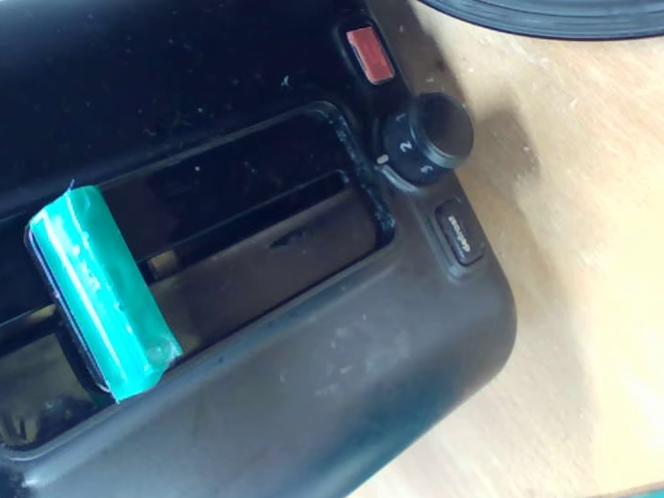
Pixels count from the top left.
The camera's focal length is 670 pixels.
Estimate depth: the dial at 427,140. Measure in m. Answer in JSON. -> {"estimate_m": 0.252}
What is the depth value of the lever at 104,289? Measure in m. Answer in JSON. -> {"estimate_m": 0.168}
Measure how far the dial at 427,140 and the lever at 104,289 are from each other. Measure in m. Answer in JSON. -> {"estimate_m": 0.135}
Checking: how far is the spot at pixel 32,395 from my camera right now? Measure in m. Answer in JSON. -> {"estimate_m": 0.173}
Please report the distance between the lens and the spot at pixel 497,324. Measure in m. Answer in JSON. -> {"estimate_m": 0.278}
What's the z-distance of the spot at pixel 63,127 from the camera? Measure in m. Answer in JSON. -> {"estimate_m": 0.196}
